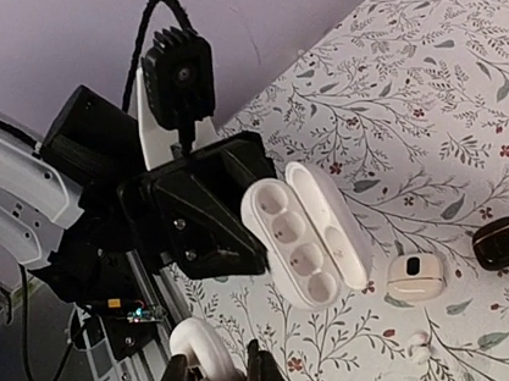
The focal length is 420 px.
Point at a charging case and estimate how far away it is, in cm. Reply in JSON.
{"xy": [319, 250], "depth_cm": 17.8}
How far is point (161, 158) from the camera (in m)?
0.259
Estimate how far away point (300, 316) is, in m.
0.398
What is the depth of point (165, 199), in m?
0.223
